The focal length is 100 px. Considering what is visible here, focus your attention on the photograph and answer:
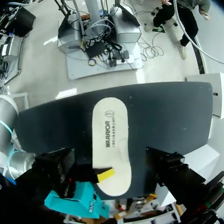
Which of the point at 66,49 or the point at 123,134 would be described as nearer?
the point at 123,134

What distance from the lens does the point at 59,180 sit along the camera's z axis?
0.06 m

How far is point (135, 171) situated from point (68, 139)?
0.35 m

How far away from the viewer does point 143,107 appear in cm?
34.7

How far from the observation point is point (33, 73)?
98.1 centimetres

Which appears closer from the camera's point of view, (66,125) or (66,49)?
(66,125)

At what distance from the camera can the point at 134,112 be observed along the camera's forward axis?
350 mm

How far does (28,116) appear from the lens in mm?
356

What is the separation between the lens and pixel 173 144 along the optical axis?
380 mm

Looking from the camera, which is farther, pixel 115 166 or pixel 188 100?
pixel 188 100

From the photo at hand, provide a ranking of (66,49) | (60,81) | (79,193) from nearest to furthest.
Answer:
(79,193)
(66,49)
(60,81)

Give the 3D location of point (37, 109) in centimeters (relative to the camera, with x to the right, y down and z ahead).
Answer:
(-33.5, -1.4, 34.9)

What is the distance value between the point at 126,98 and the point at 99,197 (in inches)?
25.06

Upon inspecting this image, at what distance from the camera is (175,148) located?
1.261ft

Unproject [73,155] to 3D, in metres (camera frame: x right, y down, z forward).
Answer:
(-0.043, 0.050, 0.097)

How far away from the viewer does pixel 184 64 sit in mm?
975

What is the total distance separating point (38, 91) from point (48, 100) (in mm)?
232

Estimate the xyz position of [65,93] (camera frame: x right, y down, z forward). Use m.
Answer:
(-0.535, -0.217, 1.040)

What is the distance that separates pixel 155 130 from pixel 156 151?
311 millimetres

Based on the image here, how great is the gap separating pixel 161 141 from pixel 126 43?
98.7 centimetres

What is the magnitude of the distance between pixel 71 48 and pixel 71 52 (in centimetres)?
10.9

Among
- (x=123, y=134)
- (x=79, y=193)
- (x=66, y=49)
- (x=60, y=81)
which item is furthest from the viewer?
(x=60, y=81)

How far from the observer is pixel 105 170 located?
0.578 feet
